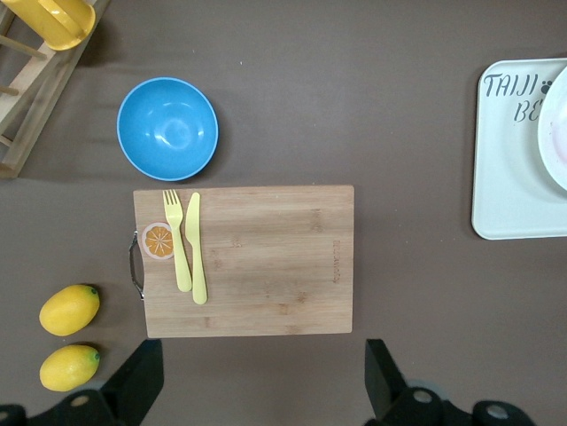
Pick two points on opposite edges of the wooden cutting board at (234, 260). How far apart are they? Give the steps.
True size ≈ 32.5 cm
Opposite edges: (144, 262), (353, 259)
Size in the image = √((353 − 144)² + (262 − 259)²) = 209 px
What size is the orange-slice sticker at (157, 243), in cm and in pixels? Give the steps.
True size ≈ 5.7 cm
Opposite edges: (157, 223), (157, 259)
Size in the image = 259 − 223 = 36 px
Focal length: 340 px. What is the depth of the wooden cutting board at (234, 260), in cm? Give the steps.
Depth = focal length × true size / size in the image = 340 × 32.5 / 209 = 52.9 cm
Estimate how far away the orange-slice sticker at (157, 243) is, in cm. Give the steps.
Depth = focal length × true size / size in the image = 340 × 5.7 / 36 = 53.8 cm
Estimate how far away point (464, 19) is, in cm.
48.7
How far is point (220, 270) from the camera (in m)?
0.54
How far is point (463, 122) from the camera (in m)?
0.51
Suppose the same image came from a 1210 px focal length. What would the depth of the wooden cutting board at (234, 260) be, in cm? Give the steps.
Depth = focal length × true size / size in the image = 1210 × 32.5 / 209 = 188.2 cm
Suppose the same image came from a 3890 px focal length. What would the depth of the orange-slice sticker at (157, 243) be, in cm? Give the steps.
Depth = focal length × true size / size in the image = 3890 × 5.7 / 36 = 615.9 cm
